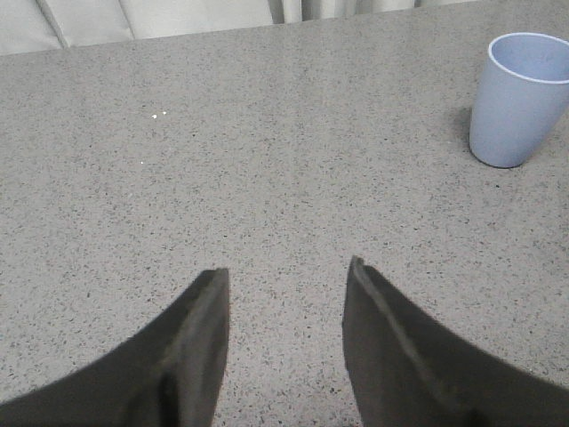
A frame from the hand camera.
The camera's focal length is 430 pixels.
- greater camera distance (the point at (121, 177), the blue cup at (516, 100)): the point at (121, 177)
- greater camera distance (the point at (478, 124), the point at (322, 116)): the point at (322, 116)
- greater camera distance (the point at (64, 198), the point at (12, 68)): the point at (12, 68)
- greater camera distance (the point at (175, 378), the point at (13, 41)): the point at (13, 41)
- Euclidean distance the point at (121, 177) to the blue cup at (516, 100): 363 mm
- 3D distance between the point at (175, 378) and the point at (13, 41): 657 mm
